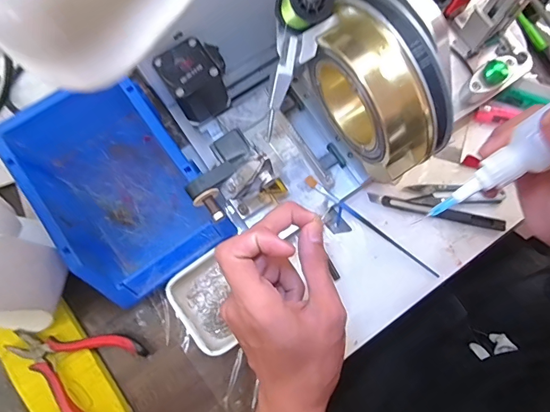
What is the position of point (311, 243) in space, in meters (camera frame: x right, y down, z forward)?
(0.025, 0.025, 0.264)

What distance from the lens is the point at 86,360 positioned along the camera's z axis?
38.8 centimetres

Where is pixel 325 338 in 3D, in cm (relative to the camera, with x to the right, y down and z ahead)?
(3.2, 8.2, 24.6)

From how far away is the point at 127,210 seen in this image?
400 millimetres

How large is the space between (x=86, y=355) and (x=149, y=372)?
5.8cm

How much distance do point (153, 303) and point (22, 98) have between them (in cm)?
25.6

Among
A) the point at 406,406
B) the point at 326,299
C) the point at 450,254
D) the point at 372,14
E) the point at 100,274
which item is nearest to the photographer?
the point at 372,14

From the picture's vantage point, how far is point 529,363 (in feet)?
1.392

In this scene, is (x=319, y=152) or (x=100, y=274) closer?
(x=100, y=274)

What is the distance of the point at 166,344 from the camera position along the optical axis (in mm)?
395

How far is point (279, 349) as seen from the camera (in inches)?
9.34

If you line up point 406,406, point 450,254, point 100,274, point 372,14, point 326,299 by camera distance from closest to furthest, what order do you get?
point 372,14, point 326,299, point 100,274, point 450,254, point 406,406

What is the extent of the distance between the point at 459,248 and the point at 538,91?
0.631 feet

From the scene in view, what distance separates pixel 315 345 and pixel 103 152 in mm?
295

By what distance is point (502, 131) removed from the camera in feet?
0.806

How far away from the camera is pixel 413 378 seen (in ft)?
1.443

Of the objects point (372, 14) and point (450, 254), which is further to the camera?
point (450, 254)

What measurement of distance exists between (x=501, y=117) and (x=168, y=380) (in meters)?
0.428

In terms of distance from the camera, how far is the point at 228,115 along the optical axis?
38.3 cm

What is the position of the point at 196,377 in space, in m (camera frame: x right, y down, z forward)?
(-0.072, 0.161, 0.387)

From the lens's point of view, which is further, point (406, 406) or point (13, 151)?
point (406, 406)

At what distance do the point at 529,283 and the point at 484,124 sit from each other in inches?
8.24

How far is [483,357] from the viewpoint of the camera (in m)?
0.451
